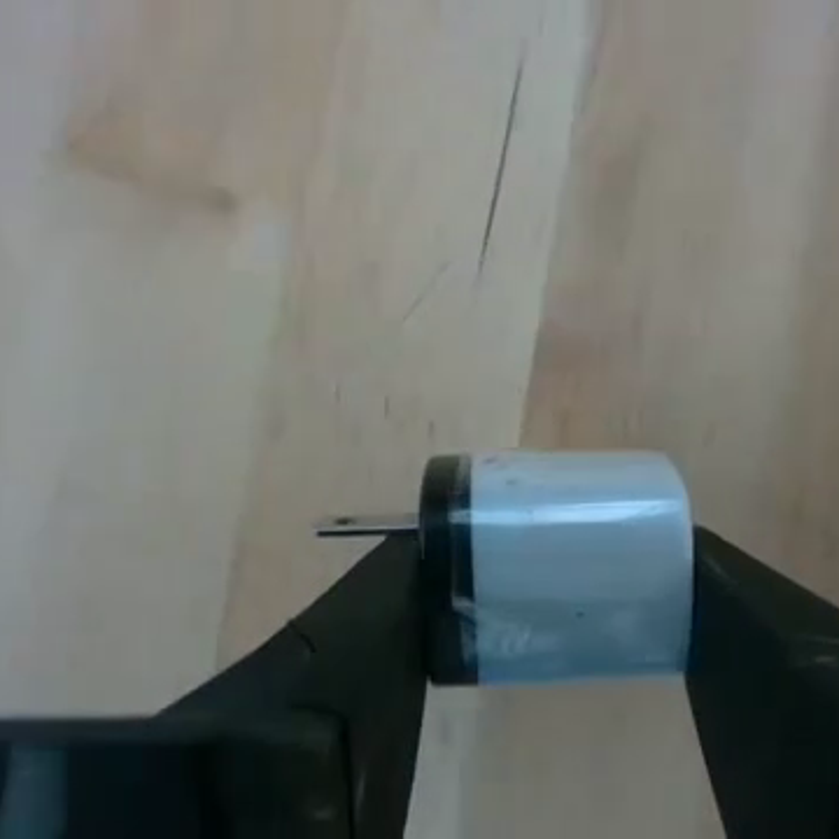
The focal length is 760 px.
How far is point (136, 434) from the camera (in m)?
0.129
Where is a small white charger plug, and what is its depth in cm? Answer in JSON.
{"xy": [560, 572], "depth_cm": 9.0}
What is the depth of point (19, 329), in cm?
12.8
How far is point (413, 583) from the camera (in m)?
0.086
